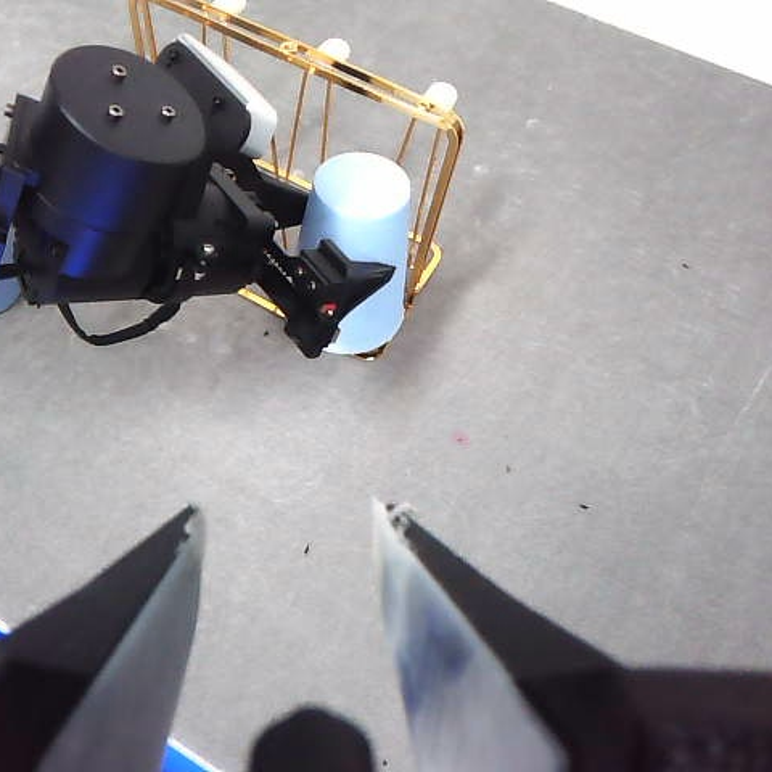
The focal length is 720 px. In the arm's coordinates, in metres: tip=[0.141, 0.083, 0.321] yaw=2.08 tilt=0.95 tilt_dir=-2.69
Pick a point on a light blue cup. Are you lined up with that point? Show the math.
Light blue cup: pixel (359, 205)
Spot straight below the gripper: (246, 739)
Offset right in the image ~ 0.044 m
Offset up in the image ~ 0.246 m
Image right, in the arm's axes = (cos(yaw), sin(yaw)) = (cos(2.08), sin(2.08)) = (-0.487, 0.873)
Image up, in the arm's axes = (-sin(yaw), cos(yaw)) = (-0.873, -0.487)
Move = offset right * image right + offset up * image up = 0.044 * (-0.487, 0.873) + 0.246 * (-0.873, -0.487) = (-0.236, -0.081) m
New position = tip + move = (0.141, 0.083) + (-0.236, -0.081) = (-0.095, 0.002) m
Length of the move = sqrt((-0.236)**2 + (-0.081)**2) = 0.250 m
Lined up (within 0.02 m)? 0.250 >= 0.02, so no
